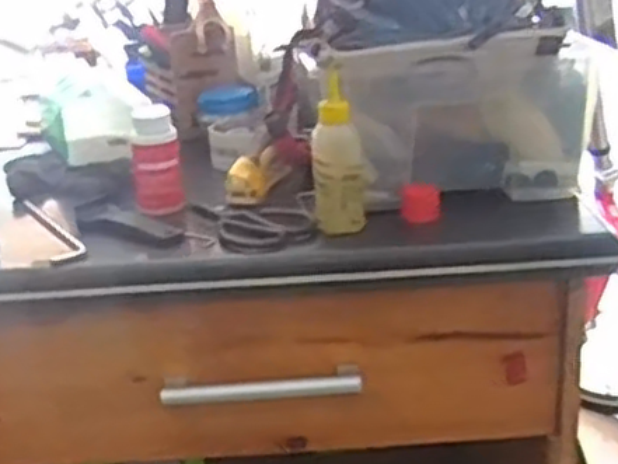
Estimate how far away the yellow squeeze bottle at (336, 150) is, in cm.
79.7
